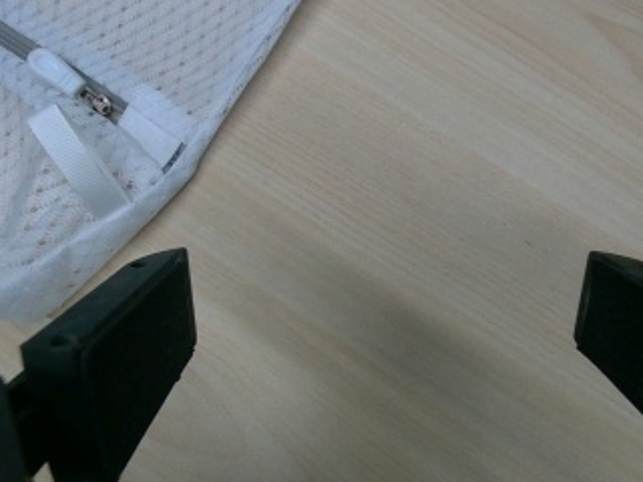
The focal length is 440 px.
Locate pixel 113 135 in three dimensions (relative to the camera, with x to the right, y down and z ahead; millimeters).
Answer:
(-73, -37, 158)

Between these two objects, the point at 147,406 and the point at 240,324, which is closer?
the point at 147,406

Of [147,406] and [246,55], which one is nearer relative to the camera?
[147,406]

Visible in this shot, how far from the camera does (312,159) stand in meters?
0.156

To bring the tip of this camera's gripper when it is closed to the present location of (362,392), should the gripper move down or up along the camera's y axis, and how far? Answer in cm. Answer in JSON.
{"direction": "down", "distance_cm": 4.4}

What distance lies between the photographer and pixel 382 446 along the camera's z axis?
14.1 centimetres

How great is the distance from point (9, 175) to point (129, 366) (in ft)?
0.442

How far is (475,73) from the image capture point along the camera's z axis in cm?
15.6

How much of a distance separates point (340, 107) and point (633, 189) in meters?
0.107

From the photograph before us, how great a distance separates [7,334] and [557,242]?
0.193m

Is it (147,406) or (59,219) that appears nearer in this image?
(147,406)

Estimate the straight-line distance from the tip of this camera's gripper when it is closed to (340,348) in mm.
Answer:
47

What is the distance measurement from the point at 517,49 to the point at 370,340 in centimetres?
11.8

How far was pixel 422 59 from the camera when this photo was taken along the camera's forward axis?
0.518ft

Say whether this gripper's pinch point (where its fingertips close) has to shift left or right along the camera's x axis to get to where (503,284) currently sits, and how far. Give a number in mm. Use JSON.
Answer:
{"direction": "right", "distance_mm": 46}

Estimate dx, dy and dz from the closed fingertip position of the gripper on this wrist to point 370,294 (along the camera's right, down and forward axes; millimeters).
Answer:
(1, 12, 37)

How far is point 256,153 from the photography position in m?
0.158

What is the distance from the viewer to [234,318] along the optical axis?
15.1 cm

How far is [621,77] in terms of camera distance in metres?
0.151

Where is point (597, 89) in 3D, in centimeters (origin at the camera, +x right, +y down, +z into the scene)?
(10.0, -5.5, 15.1)

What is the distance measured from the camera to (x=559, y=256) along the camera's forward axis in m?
0.145

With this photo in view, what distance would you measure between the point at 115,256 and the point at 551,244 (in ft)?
0.497

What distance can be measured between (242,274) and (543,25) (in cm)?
14.3

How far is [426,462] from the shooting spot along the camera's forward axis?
0.139 m

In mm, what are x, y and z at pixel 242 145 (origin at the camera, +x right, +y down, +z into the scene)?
(-28, -34, 159)
